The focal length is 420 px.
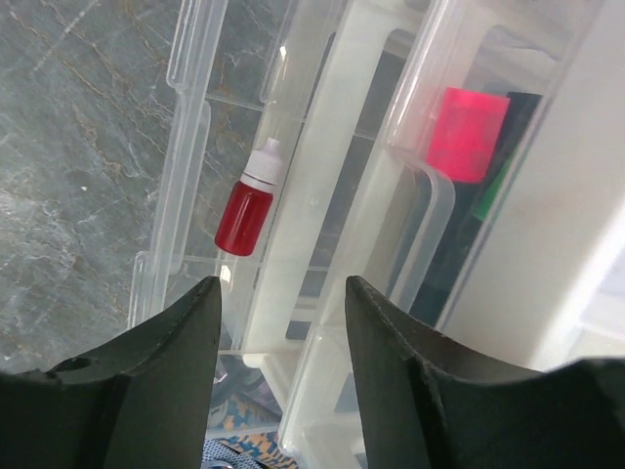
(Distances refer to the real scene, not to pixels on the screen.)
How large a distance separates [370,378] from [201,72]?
13.4cm

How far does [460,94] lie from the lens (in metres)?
0.156

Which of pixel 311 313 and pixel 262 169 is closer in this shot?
pixel 262 169

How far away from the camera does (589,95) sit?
10.7 centimetres

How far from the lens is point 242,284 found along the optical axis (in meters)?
0.310

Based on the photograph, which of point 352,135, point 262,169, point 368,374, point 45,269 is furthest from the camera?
point 45,269

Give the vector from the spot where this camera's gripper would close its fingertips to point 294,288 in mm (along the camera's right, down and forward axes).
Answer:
(-1, 16, 106)

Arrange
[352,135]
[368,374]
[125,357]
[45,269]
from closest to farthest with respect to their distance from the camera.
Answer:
[125,357], [368,374], [352,135], [45,269]

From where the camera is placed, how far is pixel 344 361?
7.77 inches

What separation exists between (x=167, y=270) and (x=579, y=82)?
159 mm

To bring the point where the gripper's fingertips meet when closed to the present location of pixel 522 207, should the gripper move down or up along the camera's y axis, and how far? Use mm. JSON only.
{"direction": "up", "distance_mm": 24}

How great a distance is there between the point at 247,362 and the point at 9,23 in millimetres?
228

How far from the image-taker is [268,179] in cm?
20.2

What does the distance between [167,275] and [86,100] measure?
0.125 metres

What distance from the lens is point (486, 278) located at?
12.2cm

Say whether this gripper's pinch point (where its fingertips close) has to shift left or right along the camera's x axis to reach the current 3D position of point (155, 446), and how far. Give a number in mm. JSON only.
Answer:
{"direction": "left", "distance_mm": 17}

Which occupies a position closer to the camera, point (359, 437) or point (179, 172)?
point (179, 172)

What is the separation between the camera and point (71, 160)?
0.241 metres

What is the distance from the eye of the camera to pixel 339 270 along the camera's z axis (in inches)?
7.22

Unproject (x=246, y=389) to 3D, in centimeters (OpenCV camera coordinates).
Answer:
(-5.0, 11.8, 31.8)

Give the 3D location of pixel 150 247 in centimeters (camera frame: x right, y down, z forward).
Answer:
(-11.1, 0.9, 28.2)

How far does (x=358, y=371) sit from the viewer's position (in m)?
0.120

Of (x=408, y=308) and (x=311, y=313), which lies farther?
(x=311, y=313)

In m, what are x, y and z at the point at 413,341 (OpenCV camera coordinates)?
(0.021, 0.022, 0.088)

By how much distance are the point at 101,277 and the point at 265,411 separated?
165 mm

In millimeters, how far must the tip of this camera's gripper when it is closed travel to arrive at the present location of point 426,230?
55

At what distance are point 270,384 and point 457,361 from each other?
0.651ft
